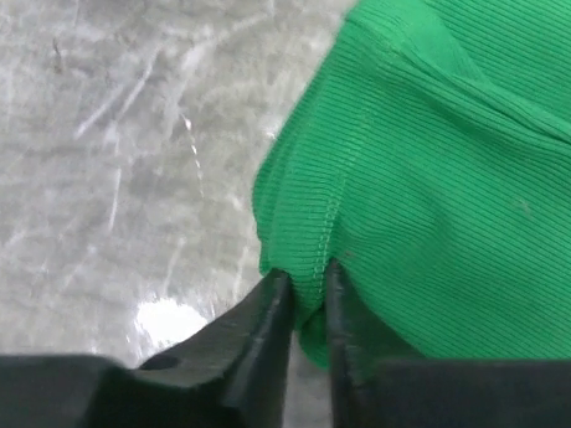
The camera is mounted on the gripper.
Input: Range to the spot at pixel (x=251, y=151)? (Unit: cm)
Output: 16.1
Input: Tell me the distance from the camera to the spot at pixel (x=521, y=127). (Unit: cm)
Output: 13.8
Input: Is the spot at pixel (x=308, y=111) nearer the camera than the spot at pixel (x=36, y=289) is? Return a boolean.
Output: True
Input: Depth reading at the spot at pixel (x=224, y=61)? (Unit: cm)
Output: 16.4
Input: In this picture, how far from the camera is the spot at pixel (x=401, y=345)? (Unit: cm)
Output: 8.5
Input: depth from camera for the spot at pixel (x=468, y=192)
(Unit: cm)
Output: 14.1
Input: How far does the spot at pixel (x=521, y=127) sit from the spot at pixel (x=401, y=345)? (Unit: cm)
Output: 8.7
Input: Work out how far the spot at pixel (x=308, y=111) is from the spot at pixel (x=251, y=151). (Unit: cm)
Output: 2.5
